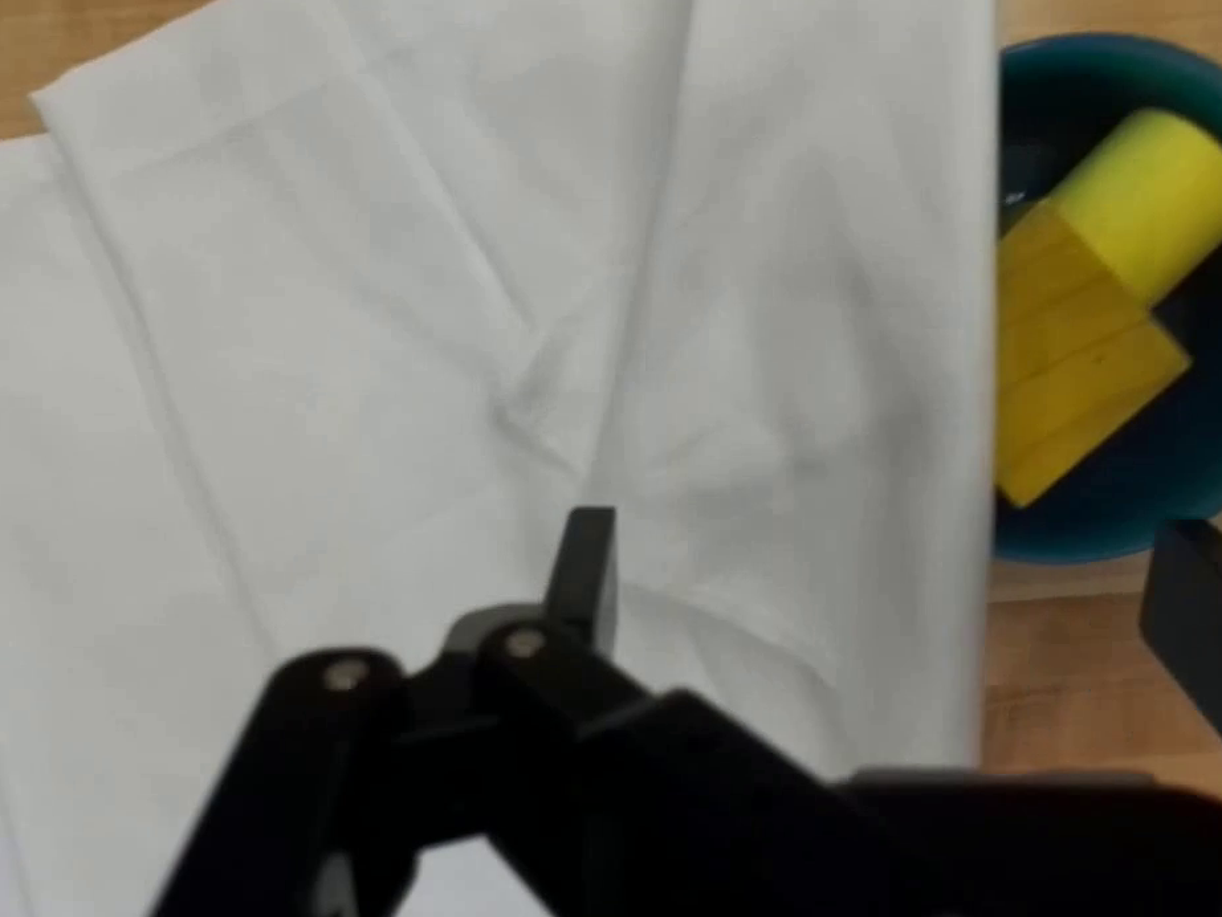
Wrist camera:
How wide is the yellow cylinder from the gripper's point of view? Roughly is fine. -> 4 cm
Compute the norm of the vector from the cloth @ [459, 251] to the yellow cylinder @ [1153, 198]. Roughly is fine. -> 18 cm
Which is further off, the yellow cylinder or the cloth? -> the cloth
